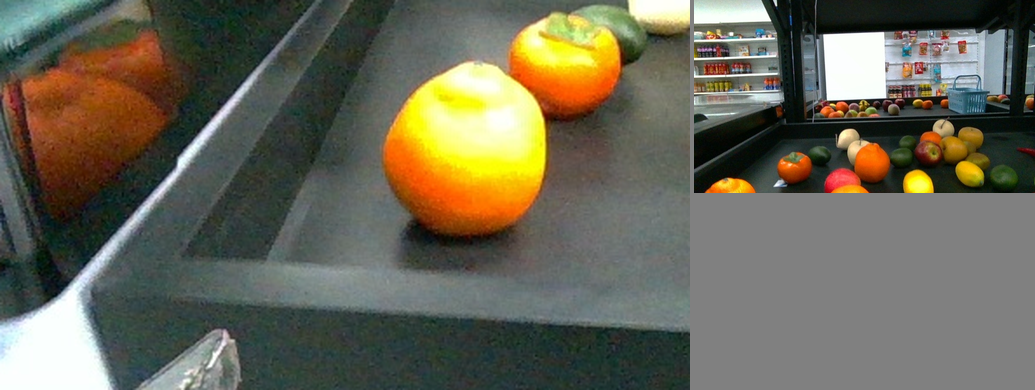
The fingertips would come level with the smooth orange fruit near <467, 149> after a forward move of 9.6 inches.
